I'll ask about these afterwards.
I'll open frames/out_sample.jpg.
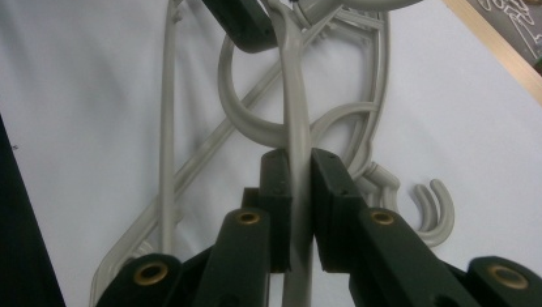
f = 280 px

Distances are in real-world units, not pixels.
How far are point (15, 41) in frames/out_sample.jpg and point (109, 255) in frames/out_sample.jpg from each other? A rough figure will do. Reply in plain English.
Estimated: 0.19 m.
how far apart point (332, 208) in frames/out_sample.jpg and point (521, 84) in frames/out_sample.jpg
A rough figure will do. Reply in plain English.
About 0.41 m, straight-line.
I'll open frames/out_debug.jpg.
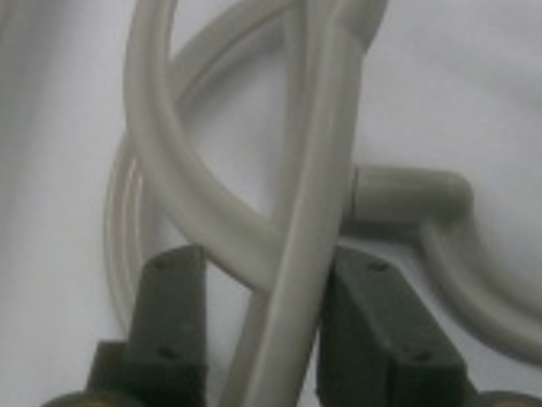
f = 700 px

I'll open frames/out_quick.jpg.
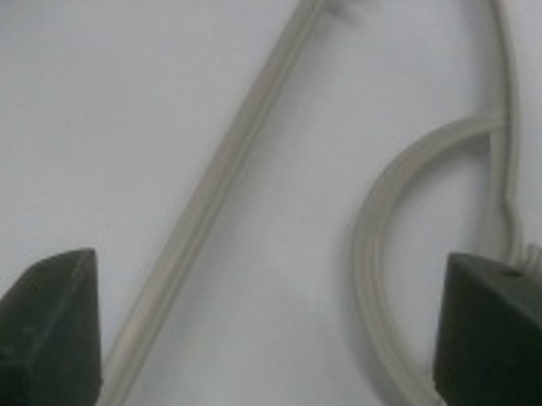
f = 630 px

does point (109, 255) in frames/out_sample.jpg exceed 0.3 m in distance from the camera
no
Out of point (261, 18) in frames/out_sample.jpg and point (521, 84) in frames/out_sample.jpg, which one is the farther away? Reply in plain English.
The more distant is point (521, 84) in frames/out_sample.jpg.
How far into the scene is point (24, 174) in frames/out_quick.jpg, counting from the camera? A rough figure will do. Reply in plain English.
0.25 m or so.
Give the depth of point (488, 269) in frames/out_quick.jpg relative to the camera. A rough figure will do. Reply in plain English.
Close to 0.10 m.
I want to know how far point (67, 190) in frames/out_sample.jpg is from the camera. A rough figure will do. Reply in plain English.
Somewhere near 0.19 m.
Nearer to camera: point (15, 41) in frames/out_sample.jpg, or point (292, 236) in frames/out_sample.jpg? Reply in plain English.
Point (292, 236) in frames/out_sample.jpg is closest.
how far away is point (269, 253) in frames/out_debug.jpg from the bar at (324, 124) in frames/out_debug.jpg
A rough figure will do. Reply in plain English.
They're about 0.02 m apart.
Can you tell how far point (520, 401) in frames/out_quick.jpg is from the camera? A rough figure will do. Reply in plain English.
That's 0.08 m.
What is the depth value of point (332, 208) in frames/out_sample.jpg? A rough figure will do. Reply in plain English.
0.07 m or so.
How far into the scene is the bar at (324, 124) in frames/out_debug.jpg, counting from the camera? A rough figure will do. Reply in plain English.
0.12 m, roughly.
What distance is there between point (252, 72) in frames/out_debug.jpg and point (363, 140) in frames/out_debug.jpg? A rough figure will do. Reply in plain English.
About 0.03 m.
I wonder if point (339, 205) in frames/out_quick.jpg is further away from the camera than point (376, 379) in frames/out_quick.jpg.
yes
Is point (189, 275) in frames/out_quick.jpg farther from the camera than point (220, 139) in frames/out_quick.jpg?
no
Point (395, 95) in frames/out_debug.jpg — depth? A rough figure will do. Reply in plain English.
Roughly 0.18 m from the viewpoint.
